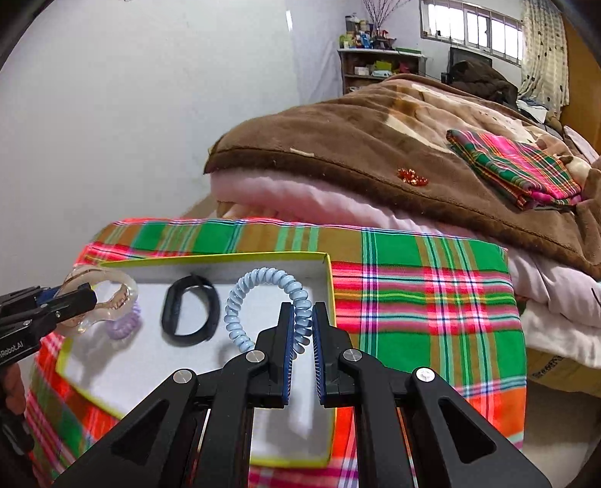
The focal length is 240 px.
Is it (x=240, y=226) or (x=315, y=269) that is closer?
(x=315, y=269)

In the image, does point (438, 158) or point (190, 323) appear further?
point (438, 158)

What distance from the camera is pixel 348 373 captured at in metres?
0.07

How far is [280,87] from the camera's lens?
4.058 feet

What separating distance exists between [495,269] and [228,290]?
26.7 cm

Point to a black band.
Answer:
(191, 315)

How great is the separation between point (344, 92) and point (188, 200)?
1.73m

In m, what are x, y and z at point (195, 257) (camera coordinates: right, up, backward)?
(-0.096, -0.012, -0.200)

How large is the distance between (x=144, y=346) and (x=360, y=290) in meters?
0.21

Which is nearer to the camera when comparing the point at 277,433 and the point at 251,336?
the point at 277,433

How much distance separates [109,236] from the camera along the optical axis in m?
0.30

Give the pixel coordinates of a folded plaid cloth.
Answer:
[516,166]

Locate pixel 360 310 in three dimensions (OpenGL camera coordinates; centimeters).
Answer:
(4.8, -5.3, -17.9)

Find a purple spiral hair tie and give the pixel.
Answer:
(126, 325)

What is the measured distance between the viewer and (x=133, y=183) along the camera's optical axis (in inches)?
29.64

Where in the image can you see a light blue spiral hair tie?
[264,296]

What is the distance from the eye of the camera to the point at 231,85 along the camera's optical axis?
95.5 centimetres

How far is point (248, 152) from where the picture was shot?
373mm

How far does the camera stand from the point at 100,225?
0.67 m

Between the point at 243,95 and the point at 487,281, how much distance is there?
4.263 feet

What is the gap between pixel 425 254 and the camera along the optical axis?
20.5 centimetres
